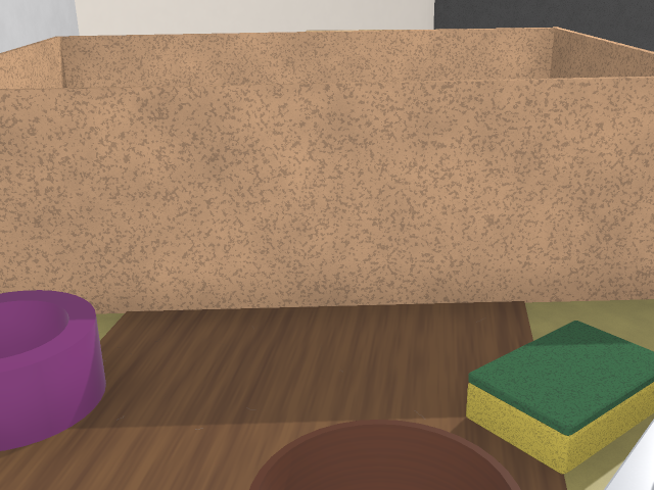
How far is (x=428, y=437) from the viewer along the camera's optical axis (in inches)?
10.56

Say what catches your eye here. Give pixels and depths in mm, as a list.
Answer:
- sponge [564,394]: 385 mm

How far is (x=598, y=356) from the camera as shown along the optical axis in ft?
1.381

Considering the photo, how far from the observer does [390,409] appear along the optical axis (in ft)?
1.400

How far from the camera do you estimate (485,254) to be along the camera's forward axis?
1.787ft

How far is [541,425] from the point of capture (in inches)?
14.66

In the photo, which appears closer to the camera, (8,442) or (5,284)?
(8,442)

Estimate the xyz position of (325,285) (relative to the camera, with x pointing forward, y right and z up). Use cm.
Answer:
(55.0, -0.1, -3.1)

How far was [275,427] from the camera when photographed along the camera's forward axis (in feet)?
1.354

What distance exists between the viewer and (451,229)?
536mm

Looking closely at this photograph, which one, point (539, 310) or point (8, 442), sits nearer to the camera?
point (8, 442)

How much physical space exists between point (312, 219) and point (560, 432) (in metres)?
0.239

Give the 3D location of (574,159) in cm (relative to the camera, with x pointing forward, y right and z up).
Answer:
(52.0, 17.8, 6.1)

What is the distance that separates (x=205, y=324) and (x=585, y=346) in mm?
262

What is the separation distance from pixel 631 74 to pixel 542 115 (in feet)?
0.705

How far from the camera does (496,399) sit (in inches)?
15.52

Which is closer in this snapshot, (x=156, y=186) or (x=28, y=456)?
(x=28, y=456)

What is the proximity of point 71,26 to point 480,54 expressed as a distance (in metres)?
1.039
